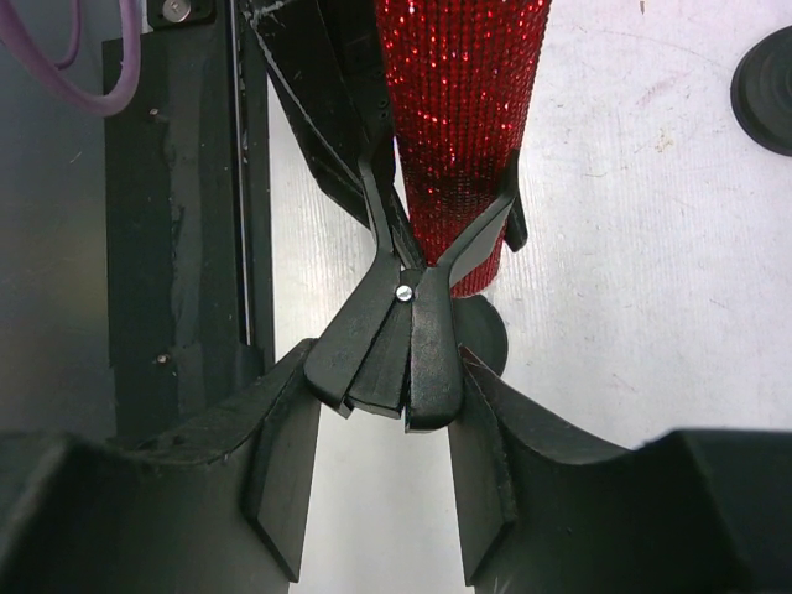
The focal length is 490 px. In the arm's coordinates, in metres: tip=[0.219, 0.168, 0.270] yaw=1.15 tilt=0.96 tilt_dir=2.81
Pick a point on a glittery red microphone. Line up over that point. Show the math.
Glittery red microphone: pixel (460, 56)
Where the gripper would land: (383, 356)
Error right in the image ≈ 0.024 m
Error up in the image ≈ 0.067 m
Image right, in the arm's axes = (cos(yaw), sin(yaw)) = (cos(1.15), sin(1.15)) = (0.408, 0.913)
Image up, in the arm's axes = (-sin(yaw), cos(yaw)) = (-0.913, 0.408)
Move = error right × image right + error up × image up = 0.024 × (0.408, 0.913) + 0.067 × (-0.913, 0.408) = (-0.051, 0.049) m
Target = tip + move = (0.219, 0.168) + (-0.051, 0.049) = (0.168, 0.217) m
Length of the move = √((-0.051)² + 0.049²) = 0.071 m
Lined up to begin with (within 0.02 m)? 0.071 ≥ 0.02, so no
